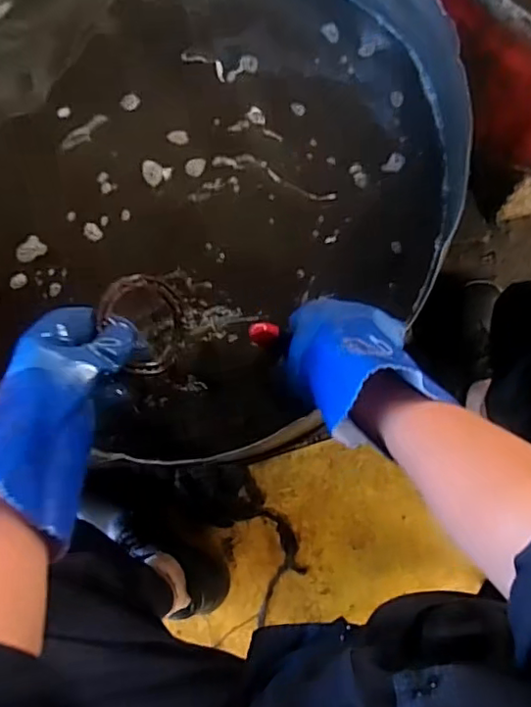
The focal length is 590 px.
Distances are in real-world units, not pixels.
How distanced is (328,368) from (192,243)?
0.263 metres

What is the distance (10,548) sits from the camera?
37.6cm

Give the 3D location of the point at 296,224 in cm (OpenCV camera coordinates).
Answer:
(3.1, -12.1, 61.9)

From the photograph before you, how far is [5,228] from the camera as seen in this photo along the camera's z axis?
25.40 inches

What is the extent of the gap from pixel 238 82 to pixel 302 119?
75 millimetres

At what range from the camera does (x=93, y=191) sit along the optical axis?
64.7 cm

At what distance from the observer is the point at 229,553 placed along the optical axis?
2.761 feet

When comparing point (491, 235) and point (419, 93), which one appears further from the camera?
point (491, 235)

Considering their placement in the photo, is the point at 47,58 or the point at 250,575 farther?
the point at 250,575

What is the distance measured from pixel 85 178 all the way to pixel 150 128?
84mm

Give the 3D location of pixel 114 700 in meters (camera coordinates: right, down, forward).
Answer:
(-0.110, 0.253, 0.392)

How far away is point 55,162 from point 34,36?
132mm

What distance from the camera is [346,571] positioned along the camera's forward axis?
825 mm

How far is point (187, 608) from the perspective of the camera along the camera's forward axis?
2.389 ft

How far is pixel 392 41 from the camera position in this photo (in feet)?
2.178

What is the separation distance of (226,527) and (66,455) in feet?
1.553

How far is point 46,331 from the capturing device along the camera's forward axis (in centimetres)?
49.6

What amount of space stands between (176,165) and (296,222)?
0.453 ft

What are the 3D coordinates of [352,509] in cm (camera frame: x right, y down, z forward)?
(12.7, 23.4, 83.6)

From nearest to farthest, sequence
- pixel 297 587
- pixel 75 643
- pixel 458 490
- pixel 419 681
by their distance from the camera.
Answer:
pixel 419 681, pixel 458 490, pixel 75 643, pixel 297 587

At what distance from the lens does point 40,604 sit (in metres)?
0.378

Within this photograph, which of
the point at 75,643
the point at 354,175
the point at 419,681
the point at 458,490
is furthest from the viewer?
the point at 354,175
